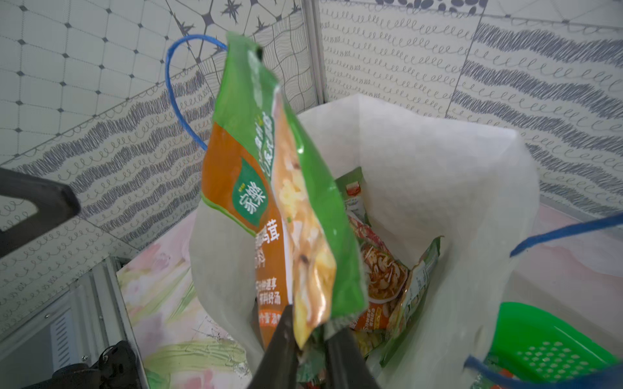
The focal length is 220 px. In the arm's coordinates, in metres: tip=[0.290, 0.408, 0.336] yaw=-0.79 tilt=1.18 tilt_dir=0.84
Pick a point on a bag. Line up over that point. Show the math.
Bag: at (453, 179)
Going straight down, the gripper lands at: (309, 314)
Gap right in the image ~ 0.153 m
Gap up in the image ~ 0.152 m
Image right, in the arm's axes = (cos(yaw), sin(yaw)) = (cos(-0.79), sin(-0.79)) = (0.704, -0.710)
Image up, in the arm's axes = (-sin(yaw), cos(yaw)) = (0.710, 0.704)
Move = gap right * image right + gap up * image up = 0.153 * (0.704, -0.710) + 0.152 * (0.710, 0.704) = (0.216, -0.002) m
Goal = tip + move = (0.290, 0.408) + (0.216, -0.002) = (0.506, 0.406) m
Distance to move = sqrt(0.216**2 + (-0.002)**2) = 0.216 m
Lined up before the move (within 0.02 m)? 0.216 >= 0.02, so no
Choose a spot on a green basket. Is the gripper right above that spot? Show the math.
Green basket: at (539, 347)
Going straight down, the gripper lands at: (309, 314)
Gap right in the image ~ 0.250 m
Gap up in the image ~ 0.018 m, after correcting for the viewing angle (in raw pixels, the point is below the landing spot)
Image right, in the arm's axes = (cos(yaw), sin(yaw)) = (cos(-0.79), sin(-0.79)) = (0.704, -0.710)
Image up, in the arm's axes = (-sin(yaw), cos(yaw)) = (0.710, 0.704)
Move = gap right * image right + gap up * image up = 0.250 * (0.704, -0.710) + 0.018 * (0.710, 0.704) = (0.189, -0.165) m
Goal = tip + move = (0.290, 0.408) + (0.189, -0.165) = (0.479, 0.243) m
Distance to move = sqrt(0.189**2 + (-0.165)**2) = 0.251 m
Lined up (within 0.02 m)? 0.251 >= 0.02, so no
